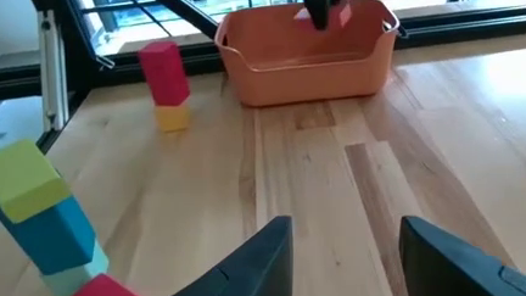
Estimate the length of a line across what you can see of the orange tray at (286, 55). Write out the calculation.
Physical size ≈ 18.7 cm
Edge pixels: (223, 60), (393, 42)
Size in the image = √((393 − 223)² + (60 − 42)²) = 171 px
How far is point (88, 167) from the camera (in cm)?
40.0
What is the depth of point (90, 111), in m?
0.499
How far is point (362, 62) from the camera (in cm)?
43.0
